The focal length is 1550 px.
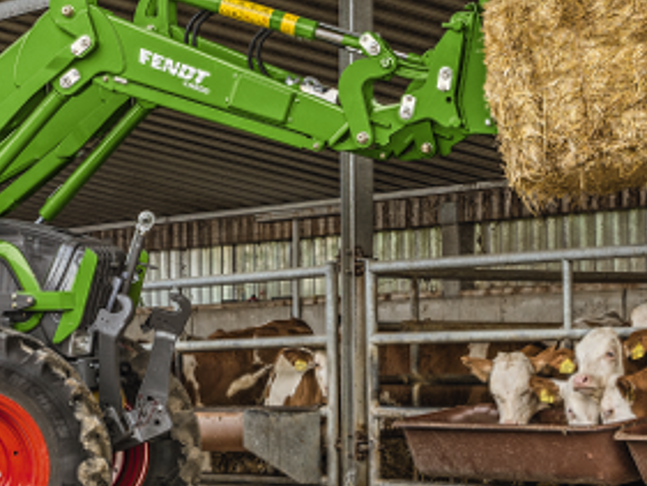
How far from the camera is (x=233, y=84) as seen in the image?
21.5 feet

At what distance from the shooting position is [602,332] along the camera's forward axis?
25.3 feet

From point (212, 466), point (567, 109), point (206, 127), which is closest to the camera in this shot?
point (567, 109)

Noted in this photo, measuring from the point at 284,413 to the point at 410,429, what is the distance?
886 mm

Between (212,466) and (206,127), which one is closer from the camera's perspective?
(212,466)

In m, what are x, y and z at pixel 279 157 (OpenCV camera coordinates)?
(-0.54, -1.06, 19.29)

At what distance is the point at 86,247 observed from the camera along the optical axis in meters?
6.72

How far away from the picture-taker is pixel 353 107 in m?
6.41

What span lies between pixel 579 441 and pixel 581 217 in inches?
482

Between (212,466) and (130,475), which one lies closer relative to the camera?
(130,475)

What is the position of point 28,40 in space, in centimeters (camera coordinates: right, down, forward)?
(-130, -90, 676)

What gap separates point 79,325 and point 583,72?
233cm

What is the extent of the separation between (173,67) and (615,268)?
13057 mm

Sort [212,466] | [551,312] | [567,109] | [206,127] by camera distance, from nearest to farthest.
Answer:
1. [567,109]
2. [212,466]
3. [551,312]
4. [206,127]

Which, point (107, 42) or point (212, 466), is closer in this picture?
point (107, 42)

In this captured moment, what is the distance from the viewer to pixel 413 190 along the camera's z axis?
2042 centimetres

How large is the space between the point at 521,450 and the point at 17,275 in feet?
8.41

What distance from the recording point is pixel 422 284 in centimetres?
1933

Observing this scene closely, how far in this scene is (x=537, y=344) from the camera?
10174mm

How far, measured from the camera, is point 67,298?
6.51m

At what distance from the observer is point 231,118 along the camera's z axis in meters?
6.59

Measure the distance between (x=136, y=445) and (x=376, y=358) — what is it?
1.71m

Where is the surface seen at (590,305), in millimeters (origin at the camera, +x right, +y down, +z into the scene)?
(2503, 589, 15108)
